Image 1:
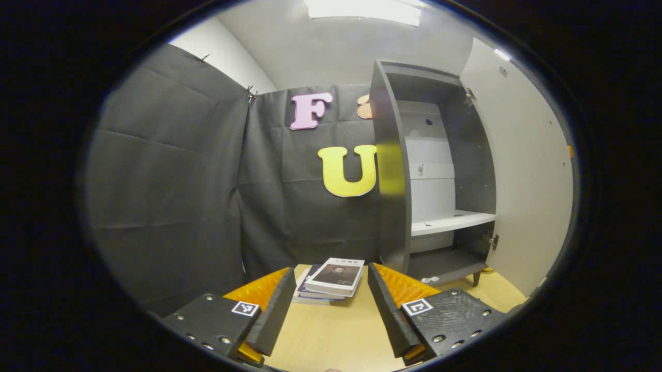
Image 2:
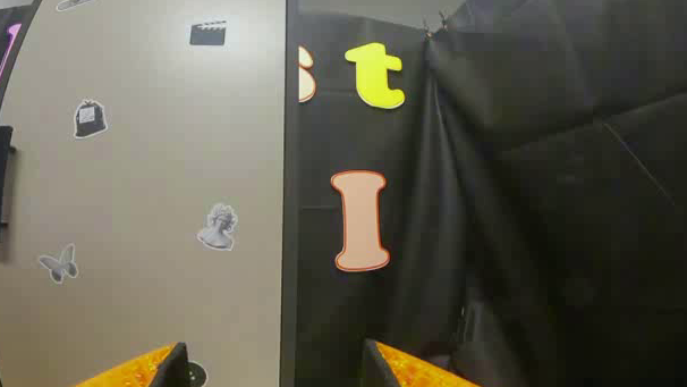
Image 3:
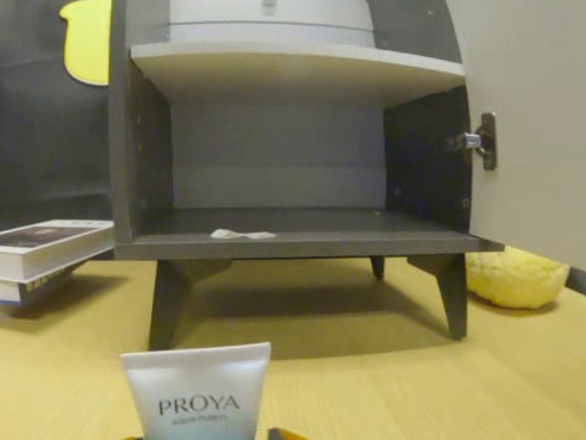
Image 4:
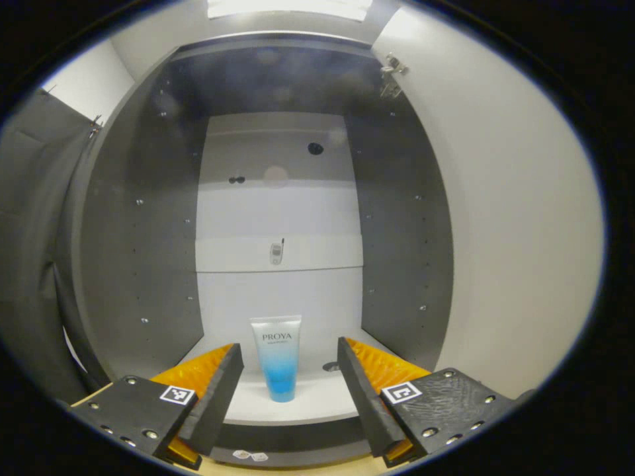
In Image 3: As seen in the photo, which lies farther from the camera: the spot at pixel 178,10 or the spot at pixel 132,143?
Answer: The spot at pixel 178,10.
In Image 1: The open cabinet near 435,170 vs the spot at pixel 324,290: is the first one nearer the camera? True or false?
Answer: False.
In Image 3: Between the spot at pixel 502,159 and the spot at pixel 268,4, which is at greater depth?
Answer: The spot at pixel 268,4.
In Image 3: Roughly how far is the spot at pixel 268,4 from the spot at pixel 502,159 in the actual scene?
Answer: 52.5 cm.
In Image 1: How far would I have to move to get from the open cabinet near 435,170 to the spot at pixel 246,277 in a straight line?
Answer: 132.4 cm.
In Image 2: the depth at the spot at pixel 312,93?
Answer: 115.0 cm.
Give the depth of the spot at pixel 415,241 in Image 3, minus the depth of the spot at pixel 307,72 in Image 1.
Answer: -151.3 cm.
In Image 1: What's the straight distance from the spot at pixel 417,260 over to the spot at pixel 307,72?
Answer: 271.9 cm.
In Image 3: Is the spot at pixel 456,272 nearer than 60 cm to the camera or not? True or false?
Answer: True.
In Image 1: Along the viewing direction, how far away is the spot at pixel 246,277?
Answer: 85.1 cm.
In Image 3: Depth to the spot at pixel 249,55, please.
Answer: 32.4 cm.
